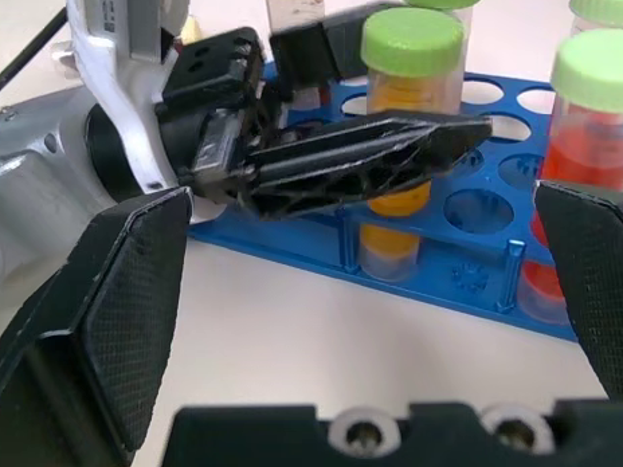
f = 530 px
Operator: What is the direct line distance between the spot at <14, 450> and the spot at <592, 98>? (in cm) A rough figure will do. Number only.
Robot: 16
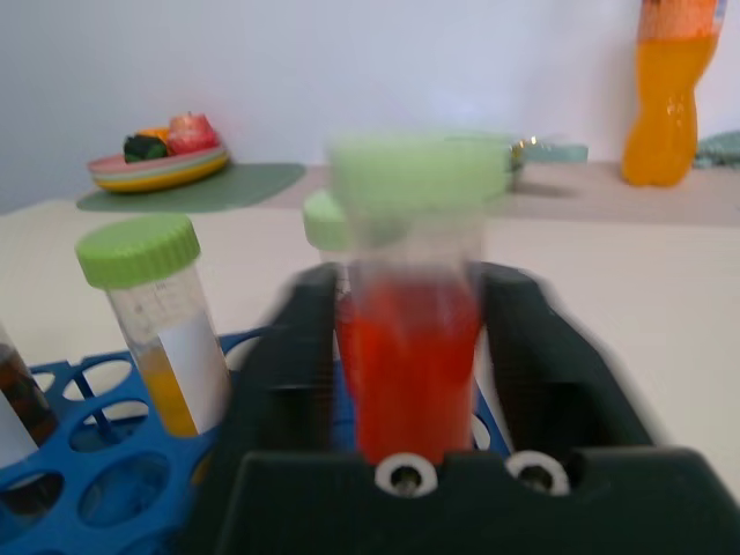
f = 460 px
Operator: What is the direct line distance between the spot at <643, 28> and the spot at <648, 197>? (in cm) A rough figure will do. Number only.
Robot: 15
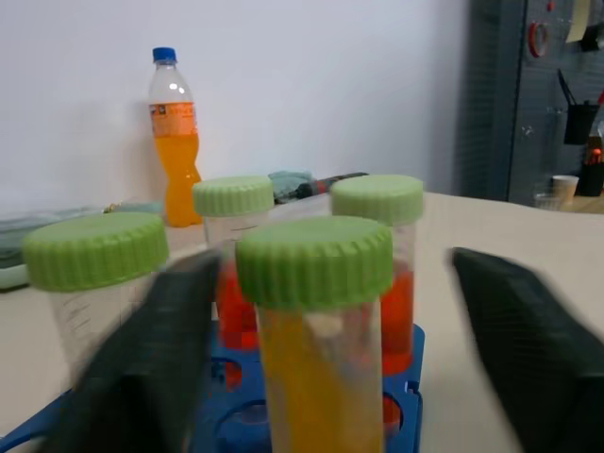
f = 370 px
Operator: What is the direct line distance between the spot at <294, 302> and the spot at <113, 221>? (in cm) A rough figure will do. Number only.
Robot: 7
